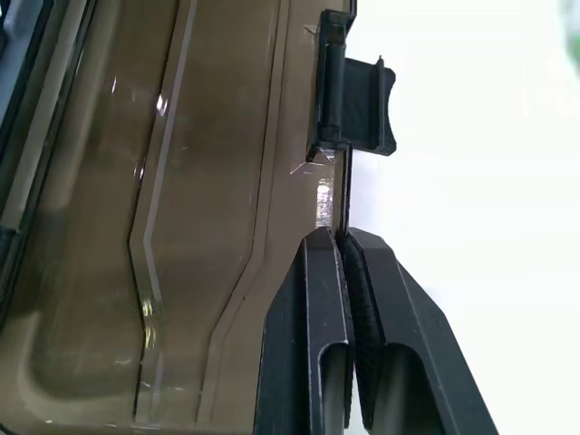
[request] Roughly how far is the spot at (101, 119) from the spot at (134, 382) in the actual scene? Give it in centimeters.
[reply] 8.1
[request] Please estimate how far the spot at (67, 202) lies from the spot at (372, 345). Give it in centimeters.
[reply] 9.3
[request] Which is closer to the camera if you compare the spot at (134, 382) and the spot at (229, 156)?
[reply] spot at (134, 382)
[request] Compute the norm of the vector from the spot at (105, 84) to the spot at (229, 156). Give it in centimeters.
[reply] 4.7
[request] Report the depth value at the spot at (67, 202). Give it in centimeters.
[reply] 10.3
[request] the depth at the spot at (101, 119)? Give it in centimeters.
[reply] 11.4
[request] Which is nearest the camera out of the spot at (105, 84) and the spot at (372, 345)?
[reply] spot at (372, 345)
